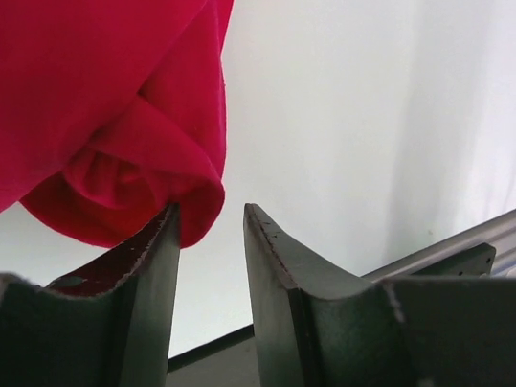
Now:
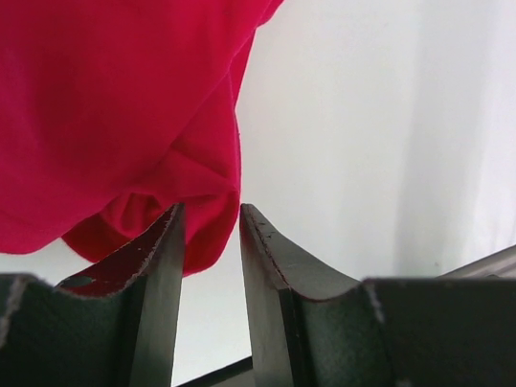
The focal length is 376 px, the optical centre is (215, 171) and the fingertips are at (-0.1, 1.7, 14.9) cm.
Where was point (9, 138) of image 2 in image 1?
out of view
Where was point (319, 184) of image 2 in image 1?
[310, 148]
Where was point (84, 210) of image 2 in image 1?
[39, 168]
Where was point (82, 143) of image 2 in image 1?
[33, 86]
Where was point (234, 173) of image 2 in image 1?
[218, 131]
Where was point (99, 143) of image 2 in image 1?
[53, 86]
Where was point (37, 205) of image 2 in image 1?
out of view
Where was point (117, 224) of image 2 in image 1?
[80, 187]
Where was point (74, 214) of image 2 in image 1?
[27, 172]
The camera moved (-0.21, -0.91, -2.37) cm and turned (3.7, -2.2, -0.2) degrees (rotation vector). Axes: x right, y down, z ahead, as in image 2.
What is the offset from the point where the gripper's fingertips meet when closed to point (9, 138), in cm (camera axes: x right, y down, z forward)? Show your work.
Match in image 1: out of view, so can't triangulate
Depth by eye ≈ 14.5 cm
Right of the camera = (x - centre x) · depth / focal length = (9 - 215) · 14.5 / 376 = -7.9 cm
Down from the camera = (y - centre y) · depth / focal length = (138 - 171) · 14.5 / 376 = -1.3 cm
Offset = (right, down, depth) - fingertips = (-7.9, -1.3, 14.5) - (-0.1, 1.7, 14.9) = (-7.8, -3.0, -0.4) cm
Between the fingers? no
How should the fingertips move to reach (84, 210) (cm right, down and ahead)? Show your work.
Match in image 1: (39, 168)
Lens distortion: small
With the camera's turn undone = (39, 168) rotated by (-3.7, 2.2, 0.2) degrees = (56, 192)
Shift in x = 56 - 84 = -28 px
Pixels from centre = 56 - 215 = -159 px
Depth = (focal length · move right - pixels from centre · move ahead) / shift = (376 · (-0.21) - (-159) · (-2.37)) / (-28) = (-78.96 - 376.83) / (-28) = -455.79 / (-28) = 16.3 cm
Right of the camera = (x - centre x) · depth / focal length = (84 - 215) · 16.3 / 376 = -5.7 cm
Down from the camera = (y - centre y) · depth / focal length = (210 - 171) · 16.3 / 376 = 1.7 cm
Offset = (right, down, depth) - fingertips = (-5.7, 1.7, 16.3) - (-0.1, 1.7, 14.9) = (-5.6, 0.0, 1.4) cm
Between the fingers? no
